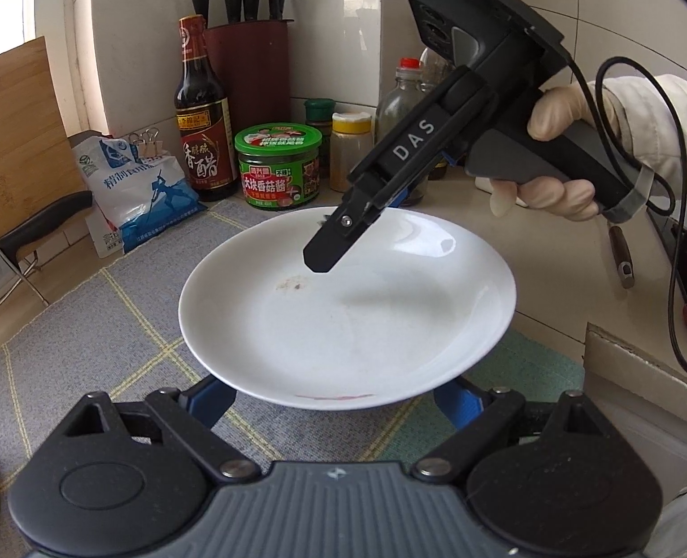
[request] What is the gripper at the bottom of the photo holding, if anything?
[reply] A white plate
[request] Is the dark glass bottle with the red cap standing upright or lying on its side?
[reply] Standing upright
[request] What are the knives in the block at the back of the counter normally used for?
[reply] Cutting food
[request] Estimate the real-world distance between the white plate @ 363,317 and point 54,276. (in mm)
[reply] 375 millimeters
